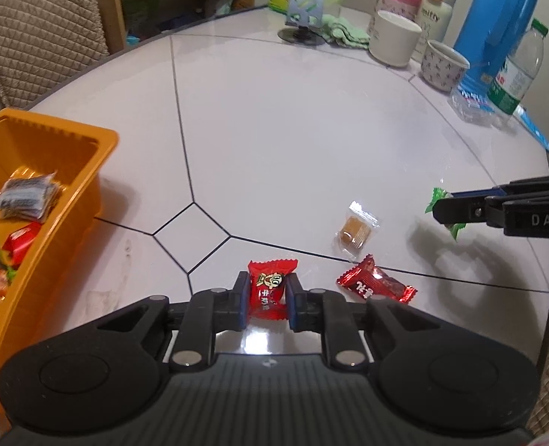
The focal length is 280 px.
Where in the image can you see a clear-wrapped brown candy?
[354, 229]

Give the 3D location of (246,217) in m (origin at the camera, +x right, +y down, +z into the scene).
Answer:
(-0.023, -0.005, 0.226)

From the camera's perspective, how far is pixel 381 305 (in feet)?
0.29

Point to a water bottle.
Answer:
(517,73)

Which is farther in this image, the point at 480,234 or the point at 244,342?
the point at 480,234

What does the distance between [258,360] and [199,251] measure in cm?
15.5

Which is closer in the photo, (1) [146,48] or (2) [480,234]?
(2) [480,234]

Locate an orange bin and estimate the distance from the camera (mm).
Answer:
(70,154), 186 mm

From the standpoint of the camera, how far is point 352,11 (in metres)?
0.60

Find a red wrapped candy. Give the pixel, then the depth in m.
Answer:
(270, 286), 0.149 m

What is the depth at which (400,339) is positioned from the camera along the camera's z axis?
0.216 feet

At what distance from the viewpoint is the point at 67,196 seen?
0.14 meters

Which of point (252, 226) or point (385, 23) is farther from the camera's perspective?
point (385, 23)

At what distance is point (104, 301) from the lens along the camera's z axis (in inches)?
6.92

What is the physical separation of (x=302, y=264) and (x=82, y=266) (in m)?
0.18

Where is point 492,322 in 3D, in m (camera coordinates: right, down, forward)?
(0.208, 0.098, 0.194)

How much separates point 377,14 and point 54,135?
0.49 m

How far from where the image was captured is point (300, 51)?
1.296 ft

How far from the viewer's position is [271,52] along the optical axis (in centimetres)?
38.1

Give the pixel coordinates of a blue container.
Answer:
[501, 23]

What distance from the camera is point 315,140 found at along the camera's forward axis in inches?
11.06

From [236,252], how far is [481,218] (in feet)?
0.58
